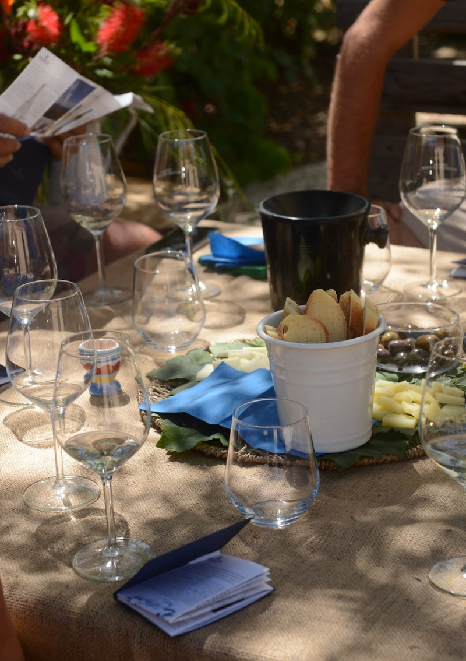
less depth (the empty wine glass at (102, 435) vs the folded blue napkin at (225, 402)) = empty wine glass
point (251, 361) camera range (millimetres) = 1340
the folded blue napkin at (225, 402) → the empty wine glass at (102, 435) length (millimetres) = 239
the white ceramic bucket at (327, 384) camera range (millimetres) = 1158
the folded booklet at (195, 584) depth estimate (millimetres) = 995
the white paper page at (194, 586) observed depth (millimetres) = 993
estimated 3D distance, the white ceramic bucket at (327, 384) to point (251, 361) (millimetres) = 195
